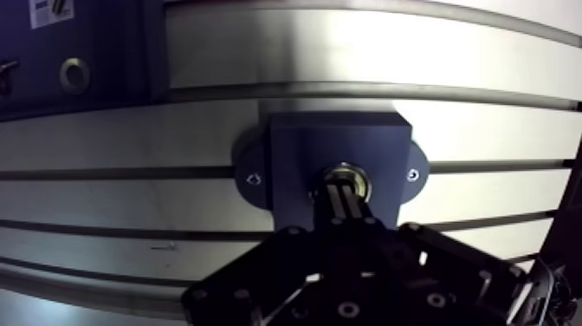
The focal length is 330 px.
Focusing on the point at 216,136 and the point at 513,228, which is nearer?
the point at 216,136

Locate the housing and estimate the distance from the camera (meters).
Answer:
(303, 147), 0.171 meters

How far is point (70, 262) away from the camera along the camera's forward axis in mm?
244

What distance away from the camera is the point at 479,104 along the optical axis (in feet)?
0.598

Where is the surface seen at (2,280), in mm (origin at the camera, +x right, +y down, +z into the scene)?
(-306, 126, 257)

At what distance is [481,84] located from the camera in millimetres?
175

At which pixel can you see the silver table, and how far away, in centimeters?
(364,53), 17.0 centimeters

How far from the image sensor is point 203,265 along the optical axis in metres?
0.239

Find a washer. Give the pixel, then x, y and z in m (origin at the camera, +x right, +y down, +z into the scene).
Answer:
(74,74), at (-0.121, -0.054, 0.165)

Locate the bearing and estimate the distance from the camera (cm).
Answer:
(359,178), 17.6 cm

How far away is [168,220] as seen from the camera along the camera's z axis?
0.723 ft

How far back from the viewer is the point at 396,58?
0.171m

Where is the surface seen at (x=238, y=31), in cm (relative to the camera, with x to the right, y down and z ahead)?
(-2.1, -7.2, 16.6)

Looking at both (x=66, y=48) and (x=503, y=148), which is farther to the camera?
(x=503, y=148)

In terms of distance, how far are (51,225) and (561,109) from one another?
421 mm

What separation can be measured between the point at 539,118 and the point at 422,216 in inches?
4.62

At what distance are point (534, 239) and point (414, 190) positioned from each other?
163 millimetres

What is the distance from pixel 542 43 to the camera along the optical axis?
16.0 cm

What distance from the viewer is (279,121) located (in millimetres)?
173

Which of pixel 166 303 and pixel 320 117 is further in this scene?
pixel 166 303

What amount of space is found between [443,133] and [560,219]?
7.17 inches
